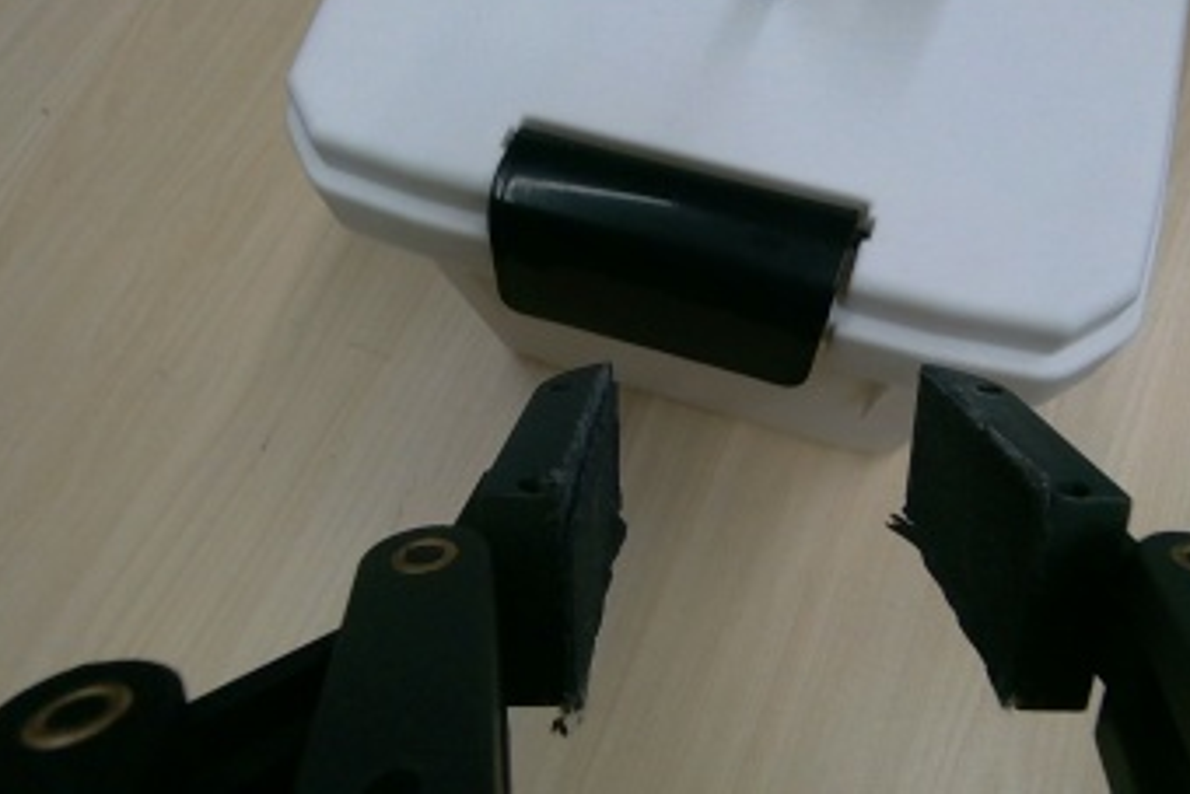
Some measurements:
<question>Is the black latch's width under 0.07 meters?
A. Yes
B. No</question>
<answer>A. Yes</answer>
<question>What depth would a depth sensor at the camera report for the black latch?
A. 0.14 meters
B. 0.07 meters</question>
<answer>A. 0.14 meters</answer>
<question>how long is the black latch actually, not in the image
A. 0.04 meters
B. 0.03 meters
C. 0.07 meters
D. 0.10 meters</question>
<answer>C. 0.07 meters</answer>
